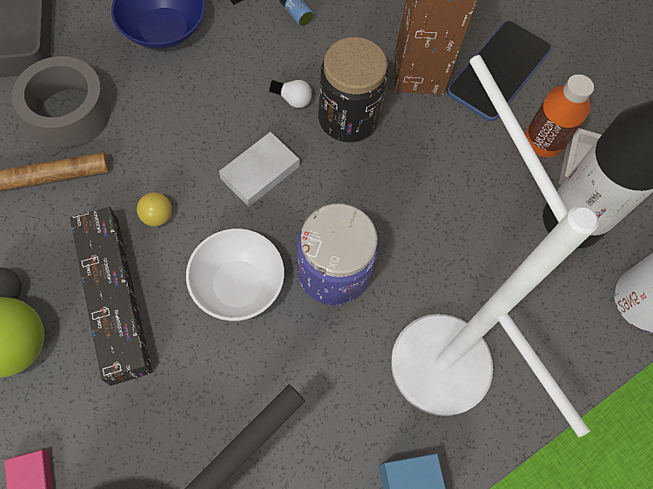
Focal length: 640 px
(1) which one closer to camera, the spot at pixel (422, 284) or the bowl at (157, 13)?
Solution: the spot at pixel (422, 284)
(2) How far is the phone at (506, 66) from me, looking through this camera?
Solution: about 86.9 centimetres
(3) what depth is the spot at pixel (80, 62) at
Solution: about 79.3 centimetres
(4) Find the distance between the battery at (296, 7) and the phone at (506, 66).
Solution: about 29.7 centimetres
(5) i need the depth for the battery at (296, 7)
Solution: about 87.2 centimetres
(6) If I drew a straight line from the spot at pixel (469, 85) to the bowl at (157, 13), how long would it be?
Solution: about 43.9 centimetres
